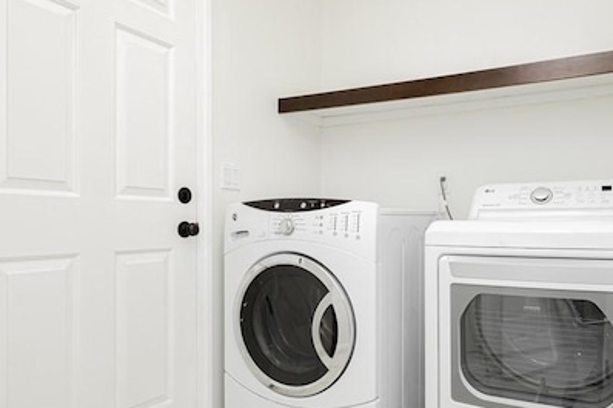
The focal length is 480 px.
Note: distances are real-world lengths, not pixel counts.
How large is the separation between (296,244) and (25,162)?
0.84 meters

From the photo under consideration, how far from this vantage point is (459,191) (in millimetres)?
2235

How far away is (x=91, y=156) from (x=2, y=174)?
0.86 feet

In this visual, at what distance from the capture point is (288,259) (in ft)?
5.74

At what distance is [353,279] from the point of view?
1612 millimetres

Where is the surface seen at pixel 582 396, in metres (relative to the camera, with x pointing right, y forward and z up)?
(0.76, 1.22, -0.53)

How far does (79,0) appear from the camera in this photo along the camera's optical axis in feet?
5.20

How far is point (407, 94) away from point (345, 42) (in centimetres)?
80

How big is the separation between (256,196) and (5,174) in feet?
3.27

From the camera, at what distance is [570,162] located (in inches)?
77.4

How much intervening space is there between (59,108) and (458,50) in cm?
171

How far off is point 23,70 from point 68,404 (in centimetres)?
97

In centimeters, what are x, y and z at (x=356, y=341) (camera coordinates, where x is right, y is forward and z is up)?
(17, 160, -47)

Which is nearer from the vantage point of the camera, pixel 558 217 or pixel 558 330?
pixel 558 330

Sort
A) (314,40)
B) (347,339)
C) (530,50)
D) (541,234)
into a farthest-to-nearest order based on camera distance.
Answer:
(314,40), (530,50), (347,339), (541,234)

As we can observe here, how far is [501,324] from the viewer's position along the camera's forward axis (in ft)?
4.44

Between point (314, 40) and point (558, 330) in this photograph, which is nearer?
point (558, 330)

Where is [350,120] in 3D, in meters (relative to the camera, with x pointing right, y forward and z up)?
(0.24, 2.57, 0.44)

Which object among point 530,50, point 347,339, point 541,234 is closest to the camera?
point 541,234

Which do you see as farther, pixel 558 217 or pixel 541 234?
pixel 558 217

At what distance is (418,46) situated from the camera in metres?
2.41

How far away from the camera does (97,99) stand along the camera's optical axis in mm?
1627

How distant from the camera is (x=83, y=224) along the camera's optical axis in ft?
5.13
